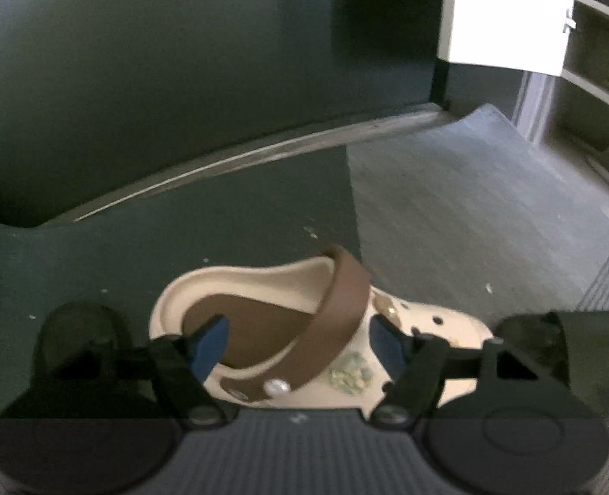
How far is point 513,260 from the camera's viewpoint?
26.9cm

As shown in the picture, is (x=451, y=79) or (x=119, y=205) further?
(x=451, y=79)

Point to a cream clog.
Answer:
[303,326]

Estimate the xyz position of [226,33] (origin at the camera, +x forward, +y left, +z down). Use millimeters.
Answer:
(330, 97, -269)

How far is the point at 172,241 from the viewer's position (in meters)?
0.298

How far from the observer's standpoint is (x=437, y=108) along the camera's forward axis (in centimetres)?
52.3

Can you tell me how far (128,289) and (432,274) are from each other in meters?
0.269

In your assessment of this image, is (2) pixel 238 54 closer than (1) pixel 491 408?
No

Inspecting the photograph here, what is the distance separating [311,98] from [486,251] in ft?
1.093

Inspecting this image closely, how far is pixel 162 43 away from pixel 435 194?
0.369 metres

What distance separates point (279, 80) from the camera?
40.8 cm

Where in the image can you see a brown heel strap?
(339,318)

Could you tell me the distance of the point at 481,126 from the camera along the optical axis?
0.476m

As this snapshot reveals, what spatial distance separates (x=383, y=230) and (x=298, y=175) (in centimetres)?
12.5

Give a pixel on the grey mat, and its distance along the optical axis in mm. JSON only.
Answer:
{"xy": [476, 218], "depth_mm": 311}

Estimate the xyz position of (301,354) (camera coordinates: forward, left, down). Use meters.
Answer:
(0.140, 0.002, 0.048)

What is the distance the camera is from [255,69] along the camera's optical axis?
0.382 meters

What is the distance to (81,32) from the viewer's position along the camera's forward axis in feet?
0.768

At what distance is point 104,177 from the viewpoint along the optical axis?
1.183 feet

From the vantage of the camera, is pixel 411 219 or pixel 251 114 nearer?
pixel 411 219
